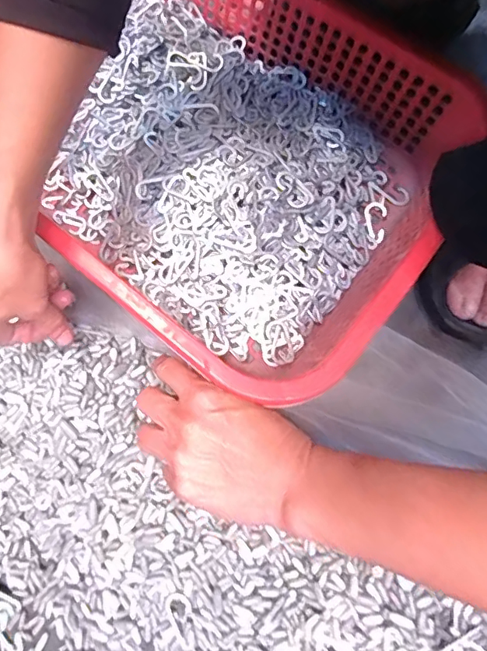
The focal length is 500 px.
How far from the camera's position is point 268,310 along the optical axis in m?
0.415

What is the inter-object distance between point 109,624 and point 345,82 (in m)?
0.472

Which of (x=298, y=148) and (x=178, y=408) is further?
(x=298, y=148)

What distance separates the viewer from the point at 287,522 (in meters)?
0.295

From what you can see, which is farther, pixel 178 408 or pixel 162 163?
pixel 162 163

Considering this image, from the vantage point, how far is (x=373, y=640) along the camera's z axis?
0.390m

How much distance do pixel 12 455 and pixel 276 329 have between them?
23.0 cm

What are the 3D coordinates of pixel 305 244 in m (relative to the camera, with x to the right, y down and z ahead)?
(0.051, -0.071, 0.425)

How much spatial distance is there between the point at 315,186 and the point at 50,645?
1.317 ft

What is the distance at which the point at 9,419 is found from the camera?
15.12 inches

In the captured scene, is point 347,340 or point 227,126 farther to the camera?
point 227,126

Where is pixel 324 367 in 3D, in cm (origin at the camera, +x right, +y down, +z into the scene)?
(4.9, 2.4, 33.2)

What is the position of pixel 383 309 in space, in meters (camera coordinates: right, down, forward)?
(0.089, -0.013, 0.340)

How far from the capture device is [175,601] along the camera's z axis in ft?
1.210

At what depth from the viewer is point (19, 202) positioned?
267 mm

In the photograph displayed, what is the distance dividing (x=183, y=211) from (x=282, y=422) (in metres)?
0.191

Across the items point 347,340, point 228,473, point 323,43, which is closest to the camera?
point 228,473

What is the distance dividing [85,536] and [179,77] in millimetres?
397

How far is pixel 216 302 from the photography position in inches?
16.29

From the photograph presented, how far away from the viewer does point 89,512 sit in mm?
360

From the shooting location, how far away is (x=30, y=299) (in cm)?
30.8

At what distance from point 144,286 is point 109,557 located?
0.200 m

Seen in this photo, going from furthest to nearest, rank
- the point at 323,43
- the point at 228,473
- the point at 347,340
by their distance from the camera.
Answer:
the point at 323,43 → the point at 347,340 → the point at 228,473
